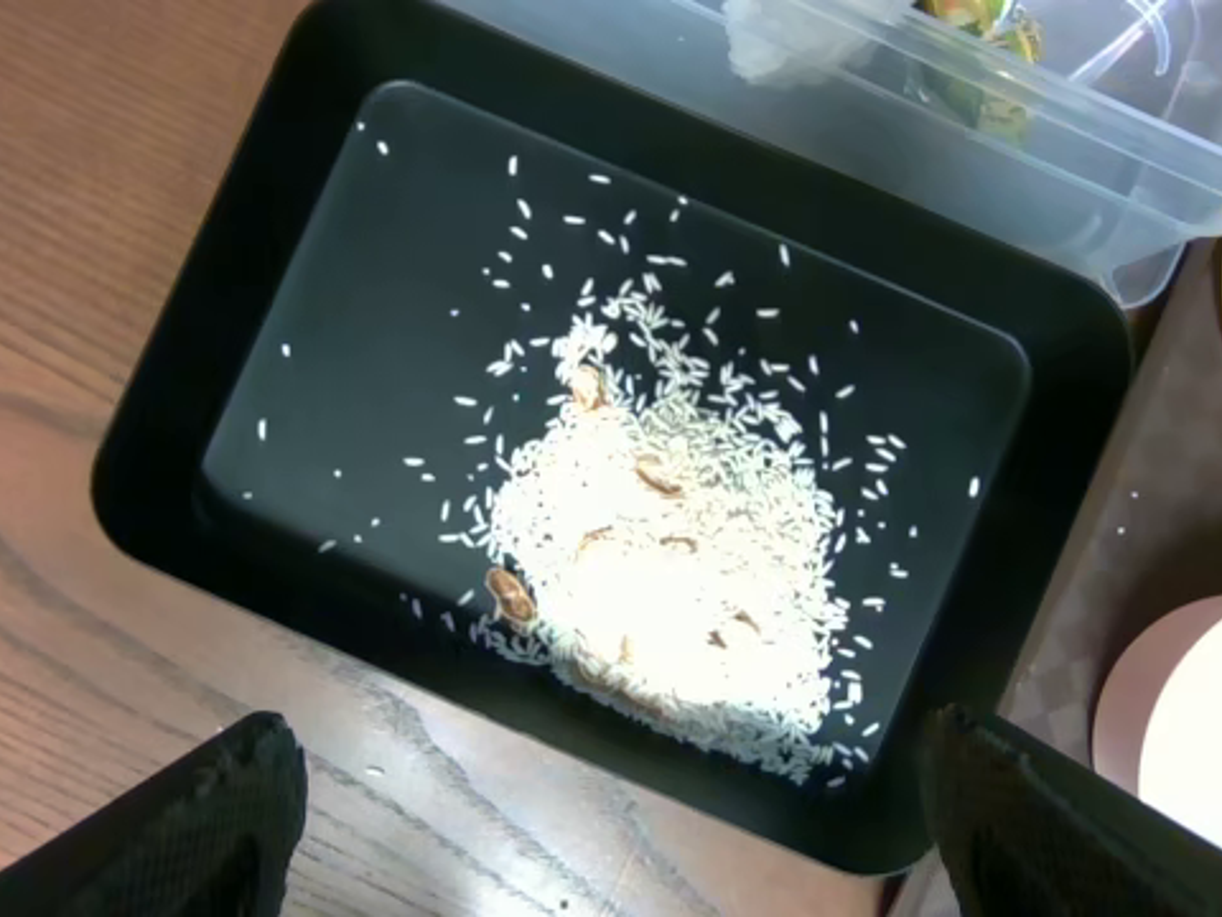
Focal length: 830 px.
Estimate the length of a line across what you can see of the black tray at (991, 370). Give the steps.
Actual span ≈ 27.3 cm
Edges: (197, 246), (1035, 605)
Apparent span = √((1035 - 197)² + (605 - 246)²) = 912 px
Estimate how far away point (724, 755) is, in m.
0.27
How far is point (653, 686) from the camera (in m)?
0.27
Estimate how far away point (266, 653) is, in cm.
28.2
